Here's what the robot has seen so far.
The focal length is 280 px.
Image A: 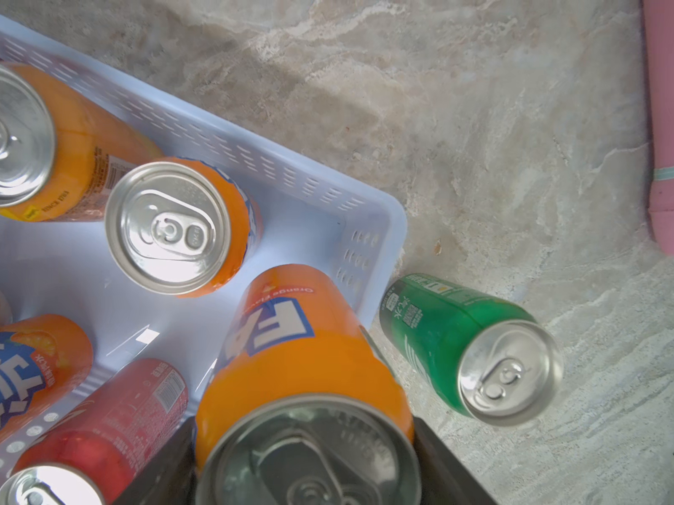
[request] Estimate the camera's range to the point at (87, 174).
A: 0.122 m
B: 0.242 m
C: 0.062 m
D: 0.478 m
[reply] A
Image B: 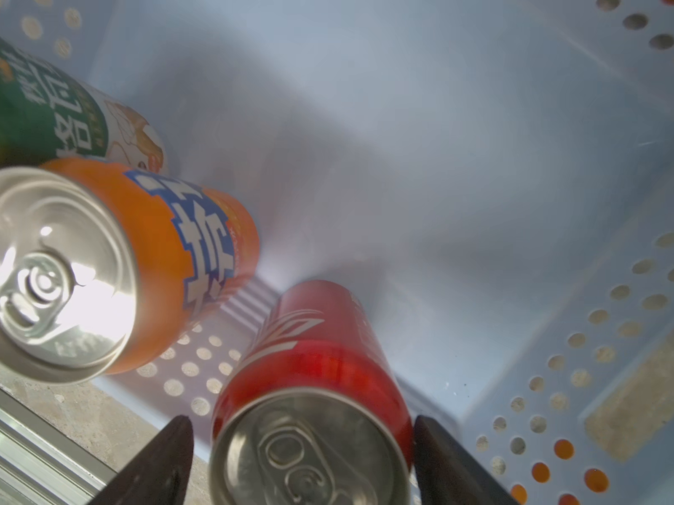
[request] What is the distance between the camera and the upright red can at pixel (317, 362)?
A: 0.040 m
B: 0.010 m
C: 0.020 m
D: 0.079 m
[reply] D
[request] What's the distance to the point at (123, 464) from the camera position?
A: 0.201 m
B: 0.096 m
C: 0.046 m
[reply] A
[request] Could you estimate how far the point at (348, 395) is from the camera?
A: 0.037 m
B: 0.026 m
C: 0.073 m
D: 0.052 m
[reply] C
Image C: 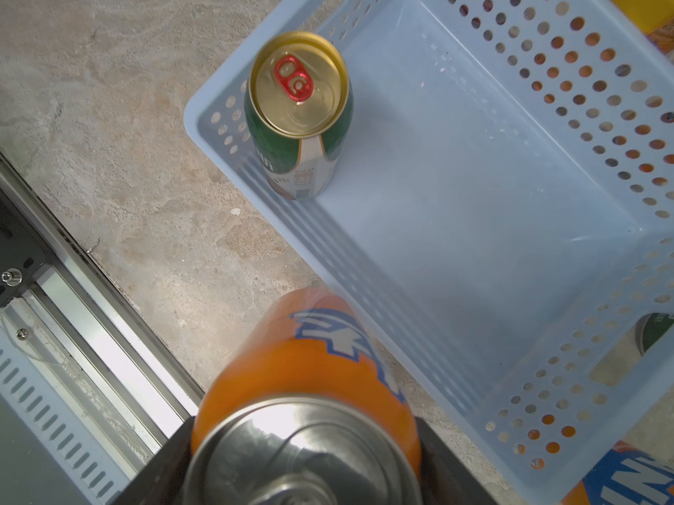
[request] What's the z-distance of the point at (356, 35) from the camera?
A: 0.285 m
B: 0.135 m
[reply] A
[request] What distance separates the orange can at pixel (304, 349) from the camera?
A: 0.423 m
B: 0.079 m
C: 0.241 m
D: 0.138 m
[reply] B
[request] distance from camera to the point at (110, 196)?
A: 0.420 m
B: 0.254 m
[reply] B
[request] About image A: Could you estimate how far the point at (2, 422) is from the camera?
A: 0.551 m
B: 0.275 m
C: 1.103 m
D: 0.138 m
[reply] D
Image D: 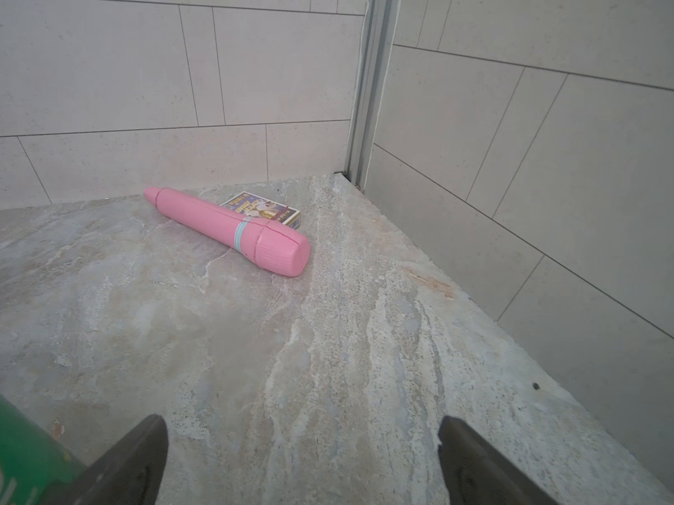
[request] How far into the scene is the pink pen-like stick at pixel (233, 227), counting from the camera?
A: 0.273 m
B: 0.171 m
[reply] A
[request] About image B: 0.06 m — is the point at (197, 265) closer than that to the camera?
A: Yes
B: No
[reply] B
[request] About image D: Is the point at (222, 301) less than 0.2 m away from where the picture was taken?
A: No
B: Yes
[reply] A
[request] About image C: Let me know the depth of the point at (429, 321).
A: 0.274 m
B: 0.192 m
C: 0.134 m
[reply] A
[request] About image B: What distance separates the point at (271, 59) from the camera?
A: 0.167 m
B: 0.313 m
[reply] A
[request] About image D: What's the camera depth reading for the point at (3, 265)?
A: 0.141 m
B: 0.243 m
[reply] B
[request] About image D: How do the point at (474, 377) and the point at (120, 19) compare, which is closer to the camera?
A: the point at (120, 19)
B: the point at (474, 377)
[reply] B
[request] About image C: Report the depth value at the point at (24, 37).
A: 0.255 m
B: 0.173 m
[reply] A
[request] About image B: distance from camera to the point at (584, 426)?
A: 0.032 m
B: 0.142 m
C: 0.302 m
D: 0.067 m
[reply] B
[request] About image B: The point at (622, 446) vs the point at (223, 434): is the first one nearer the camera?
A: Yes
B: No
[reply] B
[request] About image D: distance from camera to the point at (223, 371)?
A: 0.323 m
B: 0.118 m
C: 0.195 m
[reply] C
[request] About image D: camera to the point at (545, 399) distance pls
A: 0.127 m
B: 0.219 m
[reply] B
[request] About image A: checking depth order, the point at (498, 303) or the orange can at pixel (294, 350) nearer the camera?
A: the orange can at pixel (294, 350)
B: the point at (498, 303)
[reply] A
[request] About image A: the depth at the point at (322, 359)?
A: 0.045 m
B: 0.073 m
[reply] B
